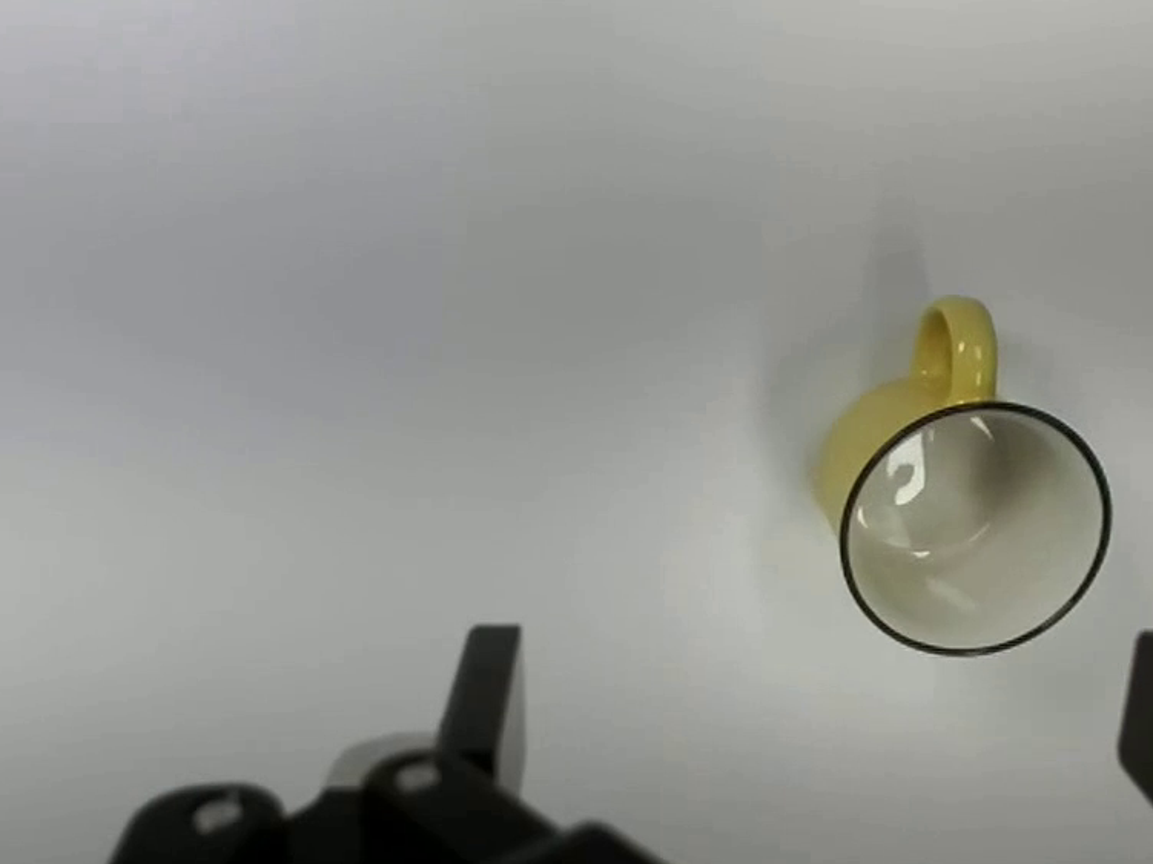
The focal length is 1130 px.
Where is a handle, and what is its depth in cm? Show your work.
Position in the image: (958, 330)
Endpoints: (953, 296), (953, 404)
Span in pixels = 404 - 296 = 108 px
Actual span ≈ 3.9 cm
Depth = focal length · actual span / span in pixels = 1130 · 3.9 / 108 = 40.8 cm
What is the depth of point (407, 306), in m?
0.448
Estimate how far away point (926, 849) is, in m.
0.529
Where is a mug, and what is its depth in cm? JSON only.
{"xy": [958, 479], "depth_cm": 46.5}
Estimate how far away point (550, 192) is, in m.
0.433
